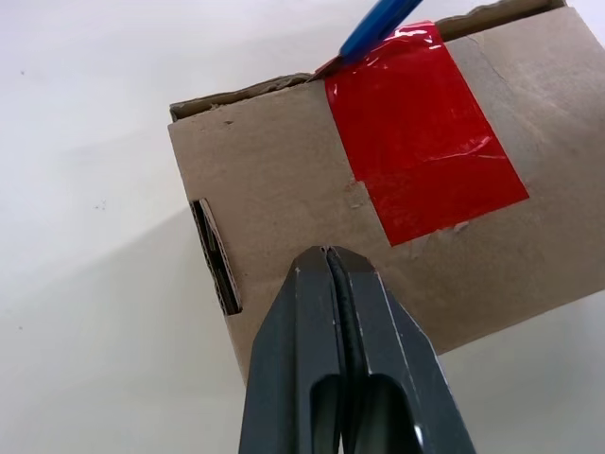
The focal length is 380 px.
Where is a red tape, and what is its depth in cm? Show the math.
Position in the image: (422, 131)
Endpoints: (370, 52), (461, 222)
Size in the image = sqrt((461 - 370)^2 + (222 - 52)^2) = 193 px
Physical size: about 6.3 cm
Depth = focal length * physical size / size in the image = 380 * 6.3 / 193 = 12.4 cm
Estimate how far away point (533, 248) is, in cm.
10.6
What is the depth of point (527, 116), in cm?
11.8
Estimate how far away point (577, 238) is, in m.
0.11
